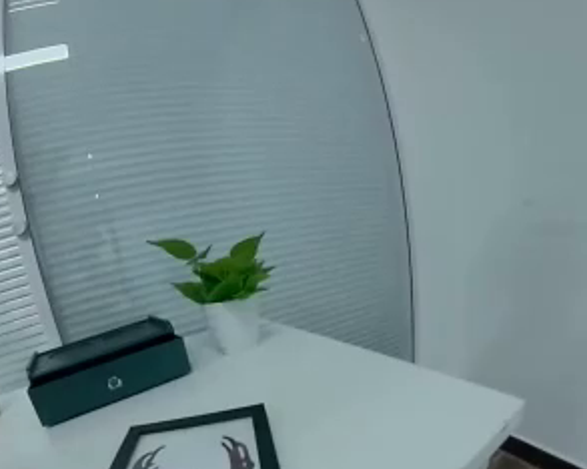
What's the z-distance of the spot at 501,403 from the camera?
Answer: 23.3 centimetres
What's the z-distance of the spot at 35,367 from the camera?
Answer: 32.9 centimetres
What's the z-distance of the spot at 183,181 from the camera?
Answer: 67.9 centimetres
